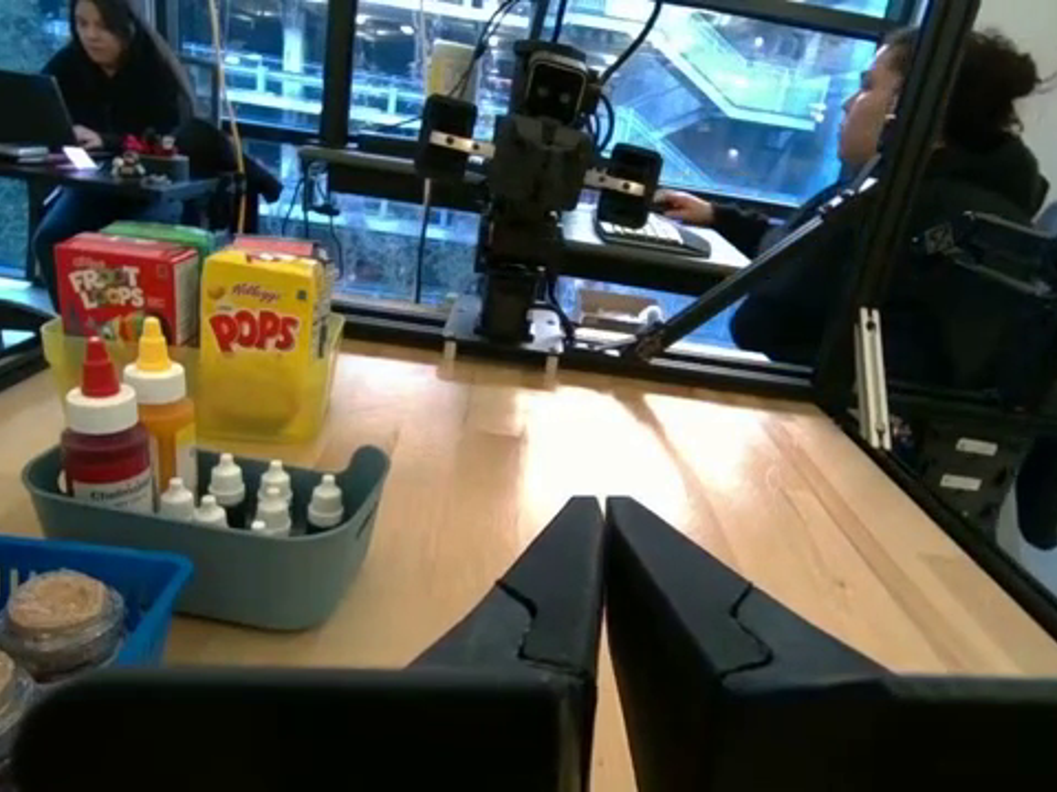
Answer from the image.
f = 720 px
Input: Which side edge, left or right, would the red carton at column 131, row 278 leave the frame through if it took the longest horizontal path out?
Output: Right
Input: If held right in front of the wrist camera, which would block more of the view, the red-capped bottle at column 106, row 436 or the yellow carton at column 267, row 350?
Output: The yellow carton
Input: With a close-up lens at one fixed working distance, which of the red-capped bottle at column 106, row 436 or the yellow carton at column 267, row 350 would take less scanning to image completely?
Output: The red-capped bottle
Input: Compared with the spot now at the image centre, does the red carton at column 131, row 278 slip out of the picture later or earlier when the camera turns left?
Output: Later
